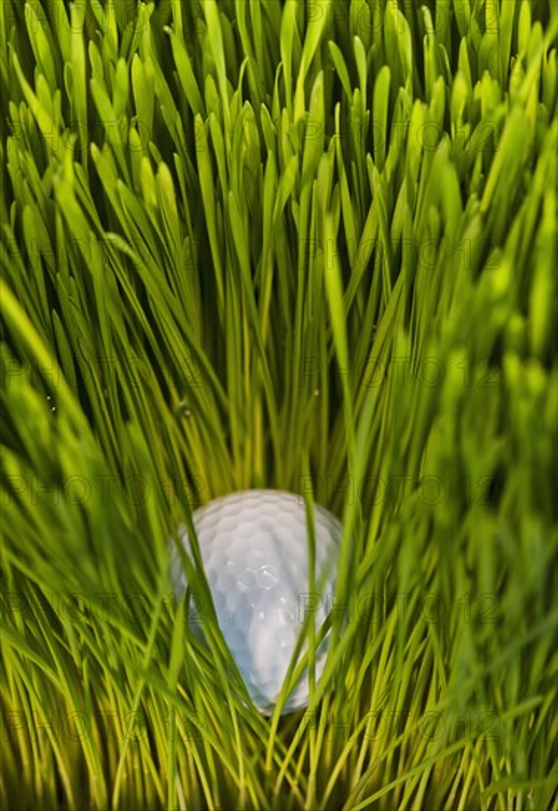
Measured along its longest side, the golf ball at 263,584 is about 1.7 inches.
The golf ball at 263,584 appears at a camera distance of 10.7 inches.
